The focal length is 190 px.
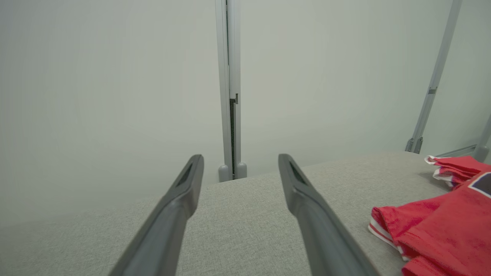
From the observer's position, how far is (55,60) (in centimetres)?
45.7

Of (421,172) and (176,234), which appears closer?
(176,234)

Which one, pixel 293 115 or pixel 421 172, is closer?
pixel 421 172

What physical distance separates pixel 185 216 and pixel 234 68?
608mm

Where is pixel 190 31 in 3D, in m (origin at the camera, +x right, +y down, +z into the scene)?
(-0.161, -0.336, 0.538)

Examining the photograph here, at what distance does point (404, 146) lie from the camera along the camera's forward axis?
1012mm

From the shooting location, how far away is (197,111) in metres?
0.623

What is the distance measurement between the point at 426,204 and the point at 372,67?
0.720 m

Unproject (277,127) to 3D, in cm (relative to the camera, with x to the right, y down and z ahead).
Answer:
(12.4, -7.3, 73.6)

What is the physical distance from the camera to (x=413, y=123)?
3.176 feet

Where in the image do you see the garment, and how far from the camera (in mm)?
[441, 230], 192 mm

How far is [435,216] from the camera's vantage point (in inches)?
8.18

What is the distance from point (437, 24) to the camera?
0.781 meters

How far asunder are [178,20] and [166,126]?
0.315 m

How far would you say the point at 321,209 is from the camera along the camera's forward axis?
72 mm

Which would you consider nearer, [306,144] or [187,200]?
[187,200]

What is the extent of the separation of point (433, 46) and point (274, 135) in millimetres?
867

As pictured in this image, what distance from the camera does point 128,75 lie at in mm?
526
